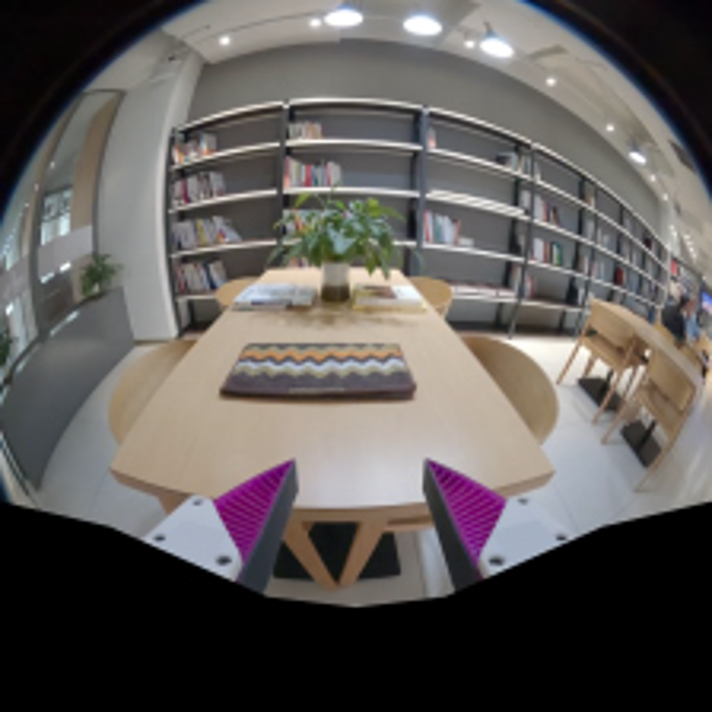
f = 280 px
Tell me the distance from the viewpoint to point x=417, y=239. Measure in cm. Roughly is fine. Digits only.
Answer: 209
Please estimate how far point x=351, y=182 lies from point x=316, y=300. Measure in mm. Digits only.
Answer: 1681
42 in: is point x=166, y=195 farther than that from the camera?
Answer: yep
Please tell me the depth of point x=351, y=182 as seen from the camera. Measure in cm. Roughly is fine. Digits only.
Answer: 202
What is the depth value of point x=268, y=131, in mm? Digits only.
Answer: 1693
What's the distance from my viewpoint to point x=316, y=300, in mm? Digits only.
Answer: 920
